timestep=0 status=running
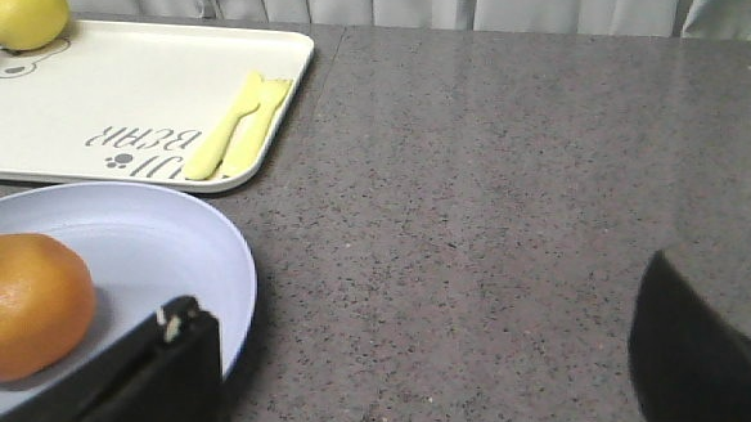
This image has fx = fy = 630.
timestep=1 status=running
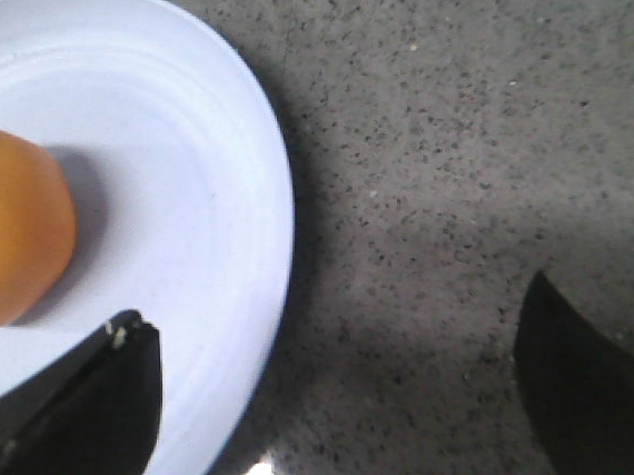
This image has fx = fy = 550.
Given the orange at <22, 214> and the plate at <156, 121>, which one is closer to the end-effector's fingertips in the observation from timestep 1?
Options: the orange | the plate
the orange
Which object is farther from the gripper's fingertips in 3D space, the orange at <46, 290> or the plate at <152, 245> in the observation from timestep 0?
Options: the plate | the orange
the plate
